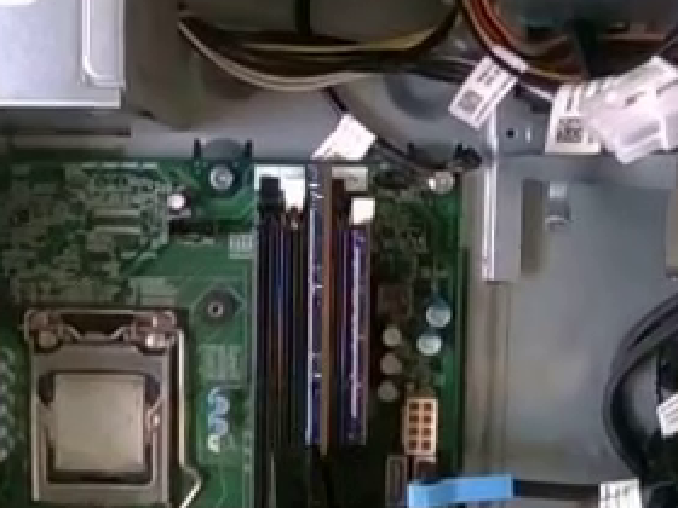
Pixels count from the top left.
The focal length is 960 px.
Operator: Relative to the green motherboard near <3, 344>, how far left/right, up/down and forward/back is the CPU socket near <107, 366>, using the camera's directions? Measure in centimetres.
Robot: right by 3.5, down by 0.7, back by 0.3
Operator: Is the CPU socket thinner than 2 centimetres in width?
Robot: No
